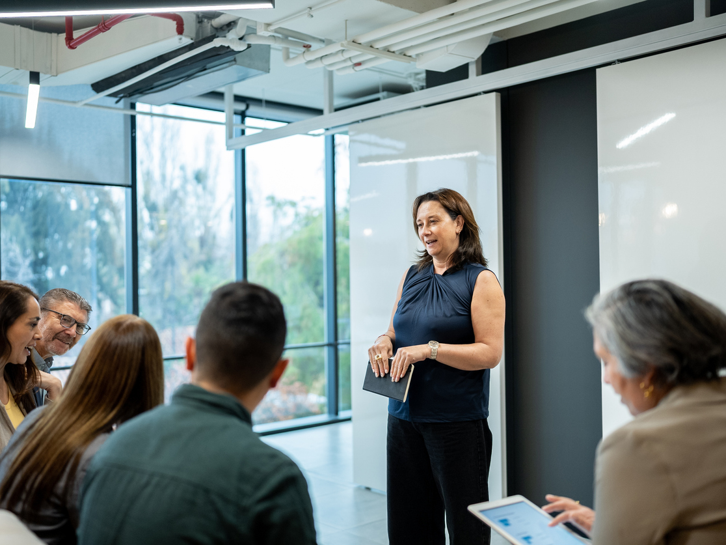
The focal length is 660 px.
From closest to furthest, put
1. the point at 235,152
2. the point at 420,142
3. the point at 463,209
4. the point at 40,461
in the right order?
the point at 40,461 → the point at 463,209 → the point at 420,142 → the point at 235,152

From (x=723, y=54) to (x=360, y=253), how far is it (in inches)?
98.8

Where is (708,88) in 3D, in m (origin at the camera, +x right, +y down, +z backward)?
(1.56, -0.83, -2.99)

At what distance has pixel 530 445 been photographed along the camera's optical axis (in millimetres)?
3875

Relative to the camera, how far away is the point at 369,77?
229 inches

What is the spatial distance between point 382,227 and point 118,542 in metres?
3.54

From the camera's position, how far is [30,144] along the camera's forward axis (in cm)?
514

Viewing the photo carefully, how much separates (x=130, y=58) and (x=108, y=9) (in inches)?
79.3

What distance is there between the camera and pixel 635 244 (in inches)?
127

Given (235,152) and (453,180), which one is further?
(235,152)

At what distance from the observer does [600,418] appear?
139 inches

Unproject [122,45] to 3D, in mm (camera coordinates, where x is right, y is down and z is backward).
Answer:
(-1432, -1349, -3959)

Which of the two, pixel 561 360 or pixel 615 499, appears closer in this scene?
pixel 615 499

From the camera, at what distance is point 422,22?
3224 mm

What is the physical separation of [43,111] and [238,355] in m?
4.78

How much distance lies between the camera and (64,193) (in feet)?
17.8

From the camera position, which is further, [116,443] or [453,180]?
[453,180]

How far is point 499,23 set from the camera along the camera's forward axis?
319cm

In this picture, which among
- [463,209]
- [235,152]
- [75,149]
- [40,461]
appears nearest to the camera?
[40,461]

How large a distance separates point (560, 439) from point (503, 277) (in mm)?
963

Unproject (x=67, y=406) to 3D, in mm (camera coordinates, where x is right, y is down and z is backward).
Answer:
(-698, 317, -1573)

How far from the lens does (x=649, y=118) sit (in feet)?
10.5

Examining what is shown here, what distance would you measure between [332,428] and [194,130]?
3.27 meters
